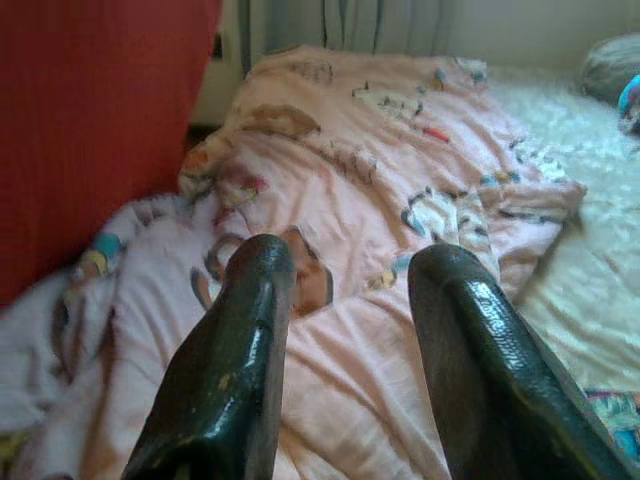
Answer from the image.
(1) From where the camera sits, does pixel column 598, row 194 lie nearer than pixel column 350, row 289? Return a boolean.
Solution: False
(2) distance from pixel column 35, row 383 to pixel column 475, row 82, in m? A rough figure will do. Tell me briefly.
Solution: Close to 0.88 metres.
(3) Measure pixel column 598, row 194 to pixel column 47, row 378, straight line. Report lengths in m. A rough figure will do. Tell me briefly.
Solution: Somewhere around 0.69 metres.
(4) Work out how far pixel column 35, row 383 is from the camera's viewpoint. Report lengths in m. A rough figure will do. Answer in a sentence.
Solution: It's roughly 0.24 metres from the lens.
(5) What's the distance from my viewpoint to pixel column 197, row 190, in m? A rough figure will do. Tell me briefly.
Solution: About 0.53 metres.
